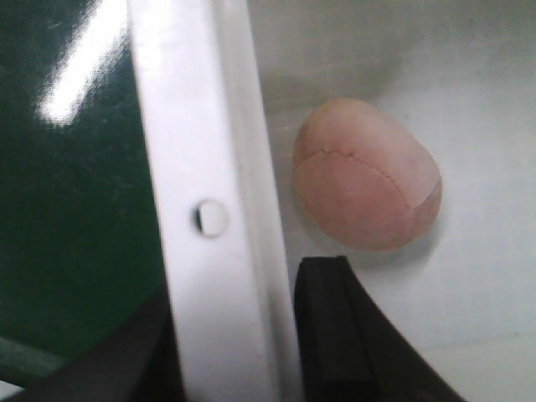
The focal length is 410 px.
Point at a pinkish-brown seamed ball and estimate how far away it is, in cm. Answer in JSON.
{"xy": [365, 176], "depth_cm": 20.6}
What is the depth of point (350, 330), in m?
0.07
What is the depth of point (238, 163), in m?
0.07
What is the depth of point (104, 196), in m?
0.29
